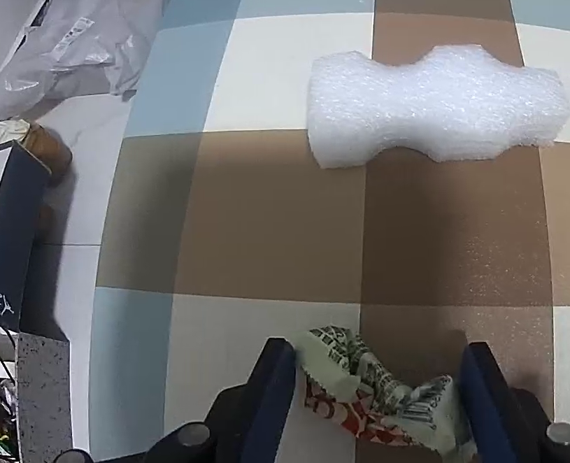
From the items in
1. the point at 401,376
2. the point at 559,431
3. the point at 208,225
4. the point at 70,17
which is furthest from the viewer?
the point at 70,17

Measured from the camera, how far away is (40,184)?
1.878 feet

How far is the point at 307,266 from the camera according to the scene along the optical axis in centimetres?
13.8

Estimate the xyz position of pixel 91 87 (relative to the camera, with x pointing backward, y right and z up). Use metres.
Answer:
(-0.753, -0.390, 0.276)

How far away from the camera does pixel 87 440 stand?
1.861ft

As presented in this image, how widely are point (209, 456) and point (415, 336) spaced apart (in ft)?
0.246

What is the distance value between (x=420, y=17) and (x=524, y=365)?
0.145m

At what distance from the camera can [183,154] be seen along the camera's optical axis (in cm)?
16.3

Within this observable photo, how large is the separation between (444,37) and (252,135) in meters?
0.089

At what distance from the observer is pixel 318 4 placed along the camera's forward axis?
0.176 meters

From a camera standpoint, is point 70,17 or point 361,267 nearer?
point 361,267

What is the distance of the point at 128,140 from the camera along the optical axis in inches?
6.77

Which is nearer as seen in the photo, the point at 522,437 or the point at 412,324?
the point at 522,437

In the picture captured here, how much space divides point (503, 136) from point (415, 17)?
74 mm

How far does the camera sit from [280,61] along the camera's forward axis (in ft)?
0.552

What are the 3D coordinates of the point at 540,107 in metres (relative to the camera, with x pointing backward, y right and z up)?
(-0.118, 0.081, 0.042)

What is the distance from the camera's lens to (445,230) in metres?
0.133

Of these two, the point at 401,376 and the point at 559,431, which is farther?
the point at 401,376

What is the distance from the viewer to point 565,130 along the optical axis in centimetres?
13.4

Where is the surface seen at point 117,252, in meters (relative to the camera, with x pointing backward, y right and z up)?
(-0.155, -0.064, -0.007)

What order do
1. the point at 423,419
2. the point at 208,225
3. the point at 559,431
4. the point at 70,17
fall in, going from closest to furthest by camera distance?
the point at 559,431
the point at 423,419
the point at 208,225
the point at 70,17

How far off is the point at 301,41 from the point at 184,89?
53 mm

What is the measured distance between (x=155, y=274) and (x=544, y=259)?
134 mm
